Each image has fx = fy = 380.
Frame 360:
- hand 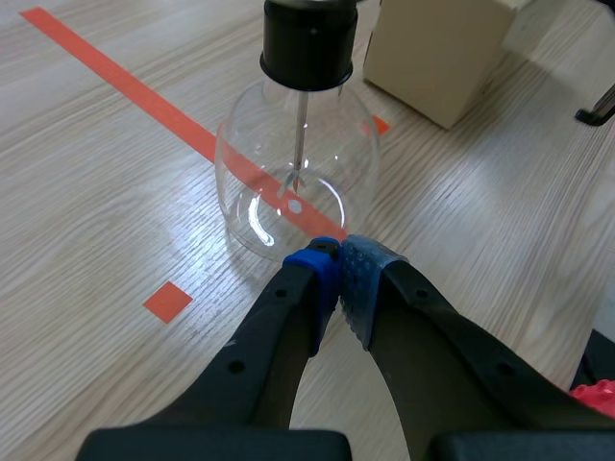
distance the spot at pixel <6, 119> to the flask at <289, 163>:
24.3 centimeters
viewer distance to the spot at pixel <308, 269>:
10.7 centimeters
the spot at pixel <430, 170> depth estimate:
29.7 centimeters
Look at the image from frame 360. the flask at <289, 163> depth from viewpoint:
17.9 centimeters
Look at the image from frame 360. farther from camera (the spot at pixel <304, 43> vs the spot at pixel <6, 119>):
The spot at pixel <6, 119>
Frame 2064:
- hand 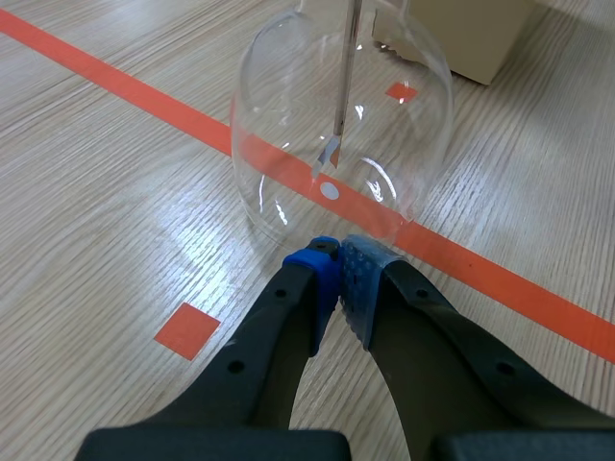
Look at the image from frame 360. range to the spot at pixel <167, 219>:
24.7 centimeters
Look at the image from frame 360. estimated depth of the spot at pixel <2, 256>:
22.1 centimeters
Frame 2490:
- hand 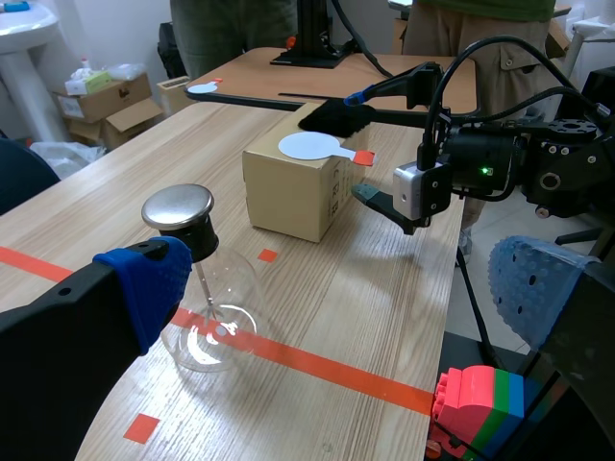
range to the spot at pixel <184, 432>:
29.0 centimeters
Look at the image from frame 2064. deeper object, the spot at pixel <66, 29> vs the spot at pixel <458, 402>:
The spot at pixel <66, 29>
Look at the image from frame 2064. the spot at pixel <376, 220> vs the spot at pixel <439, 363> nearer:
The spot at pixel <439, 363>
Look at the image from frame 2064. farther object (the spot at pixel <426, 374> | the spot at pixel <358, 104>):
The spot at pixel <358, 104>
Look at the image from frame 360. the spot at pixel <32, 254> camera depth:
22.4 centimeters
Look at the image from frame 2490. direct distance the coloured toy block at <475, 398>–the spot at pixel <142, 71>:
239.4 centimeters
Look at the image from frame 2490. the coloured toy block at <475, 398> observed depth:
26.6 centimeters
